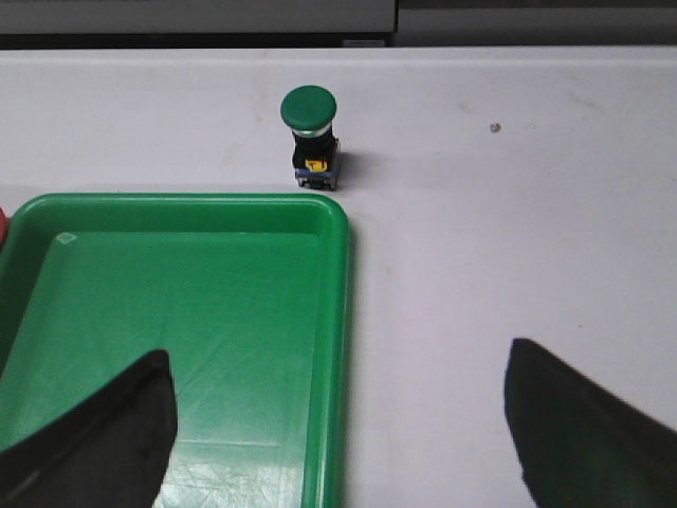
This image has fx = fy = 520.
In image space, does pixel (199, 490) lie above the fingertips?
no

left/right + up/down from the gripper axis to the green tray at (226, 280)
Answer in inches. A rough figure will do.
3 in to the left, then 3 in down

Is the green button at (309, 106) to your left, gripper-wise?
yes

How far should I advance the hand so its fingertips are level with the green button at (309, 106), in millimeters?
258 mm

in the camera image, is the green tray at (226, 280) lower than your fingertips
no

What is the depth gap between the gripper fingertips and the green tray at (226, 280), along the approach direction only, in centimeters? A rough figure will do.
24 cm

